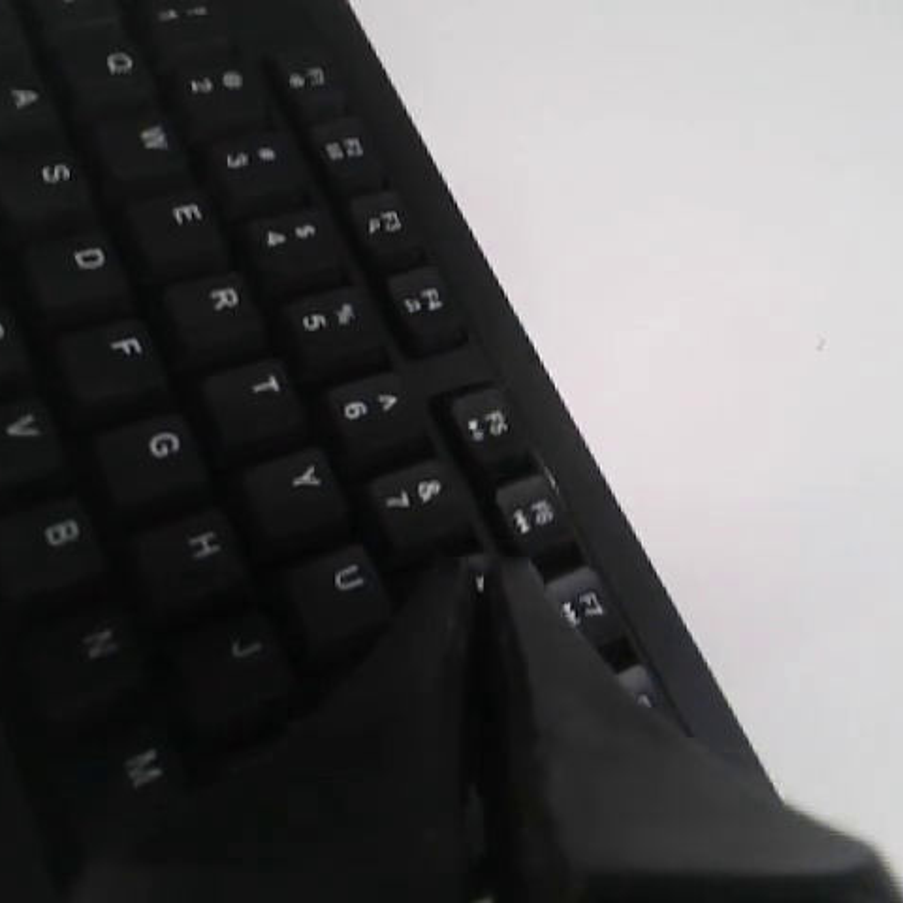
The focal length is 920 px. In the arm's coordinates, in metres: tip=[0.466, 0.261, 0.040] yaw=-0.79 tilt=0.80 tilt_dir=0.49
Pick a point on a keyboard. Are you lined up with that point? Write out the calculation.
Keyboard: at (198, 347)
Where the gripper would land if it went straight down: (414, 699)
Error right in the image ≈ -0.040 m
Error up in the image ≈ 0.058 m
Image right, in the arm's axes = (cos(yaw), sin(yaw)) = (cos(-0.79), sin(-0.79)) = (0.704, -0.710)
Image up, in the arm's axes = (-sin(yaw), cos(yaw)) = (0.710, 0.704)
Move = error right * image right + error up * image up = -0.040 * (0.704, -0.710) + 0.058 * (0.710, 0.704) = (0.013, 0.069) m
Goal = tip + move = (0.466, 0.261) + (0.013, 0.069) = (0.479, 0.330) m
Distance to move = sqrt(0.013^2 + 0.069^2) = 0.070 m
Lined up (within 0.02 m)? 0.070 >= 0.02, so no
